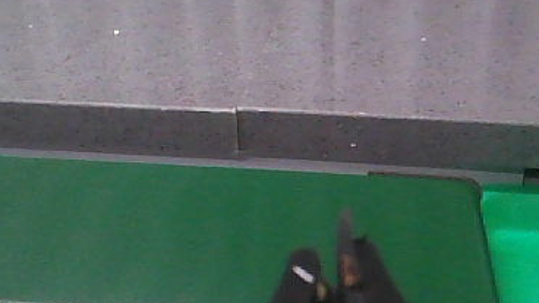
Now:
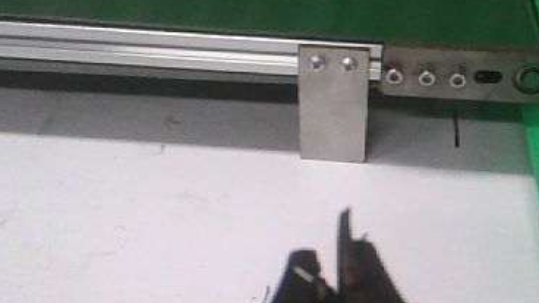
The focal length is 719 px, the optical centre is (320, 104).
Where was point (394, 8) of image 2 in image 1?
hidden
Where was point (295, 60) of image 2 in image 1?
out of view
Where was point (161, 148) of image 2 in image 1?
out of view
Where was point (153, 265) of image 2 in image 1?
out of view
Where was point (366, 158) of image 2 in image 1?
out of view
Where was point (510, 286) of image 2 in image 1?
out of view
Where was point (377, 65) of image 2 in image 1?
out of view
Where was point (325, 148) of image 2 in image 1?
out of view
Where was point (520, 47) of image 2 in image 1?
out of view
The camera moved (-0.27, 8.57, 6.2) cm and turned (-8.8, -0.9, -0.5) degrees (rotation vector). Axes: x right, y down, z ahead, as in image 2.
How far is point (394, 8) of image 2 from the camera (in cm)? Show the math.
Match in image 1: hidden, so can't triangulate
Depth by eye ≈ 35.9 cm
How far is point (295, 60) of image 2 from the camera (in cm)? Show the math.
Match in image 1: out of view, so can't triangulate
Depth by eye ≈ 34.1 cm
